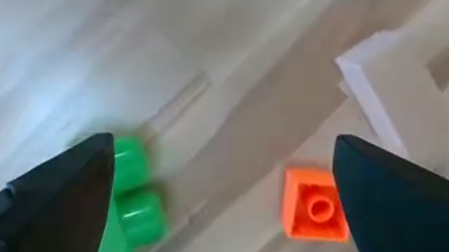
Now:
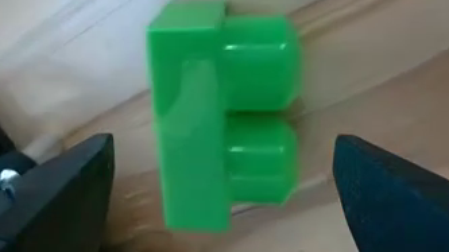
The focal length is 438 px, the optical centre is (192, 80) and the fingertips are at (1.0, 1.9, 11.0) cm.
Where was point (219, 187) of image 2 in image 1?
[121, 241]
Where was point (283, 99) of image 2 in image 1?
[143, 178]
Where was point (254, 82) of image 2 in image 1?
[126, 172]
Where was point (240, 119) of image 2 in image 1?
[125, 196]
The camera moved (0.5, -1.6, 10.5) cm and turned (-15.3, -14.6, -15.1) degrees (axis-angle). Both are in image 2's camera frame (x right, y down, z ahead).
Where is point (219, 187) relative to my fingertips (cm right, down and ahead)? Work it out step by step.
Match in image 1: (121, 241)
Lens distortion: small
Without the rotation = (121, 241) rotated by (15.3, 14.6, 15.1) degrees = (212, 109)
Shift in y = 109 - 187 = -78 px
Pixels from centre = 109 - 80 = 29 px
Depth = (focal length · move down - pixels from centre · move ahead) / shift = (438 · (-1.6) - 29 · 10.5) / (-78) = (-700.8 - 304.5) / (-78) = -1005.3 / (-78) = 12.9 cm
Right of the camera = (x - centre x) · depth / focal length = (219 - 192) · 12.9 / 438 = 0.8 cm
Down from the camera = (y - centre y) · depth / focal length = (187 - 80) · 12.9 / 438 = 3.2 cm
Offset = (right, down, depth) - fingertips = (0.8, 3.2, 12.9) - (1.0, 1.9, 11.0) = (-0.2, 1.3, 1.9) cm
If I closed now, would that point be between the fingertips? maybe
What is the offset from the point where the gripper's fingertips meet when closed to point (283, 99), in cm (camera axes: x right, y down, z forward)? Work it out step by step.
Match in image 1: (143, 178)
Lens distortion: small
Without the rotation = (143, 178) rotated by (15.3, 14.6, 15.1) degrees = (246, 59)
Shift in y = 59 - 99 = -40 px
Pixels from centre = 59 - 80 = -21 px
Depth = (focal length · move down - pixels from centre · move ahead) / shift = (438 · (-1.6) - (-21) · 10.5) / (-40) = (-700.8 - (-220.5)) / (-40) = -480.3 / (-40) = 12.0 cm
Right of the camera = (x - centre x) · depth / focal length = (283 - 192) · 12.0 / 438 = 2.5 cm
Down from the camera = (y - centre y) · depth / focal length = (99 - 80) · 12.0 / 438 = 0.5 cm
Offset = (right, down, depth) - fingertips = (2.5, 0.5, 12.0) - (1.0, 1.9, 11.0) = (1.5, -1.4, 1.0) cm
If I closed now, would that point be between the fingertips? maybe
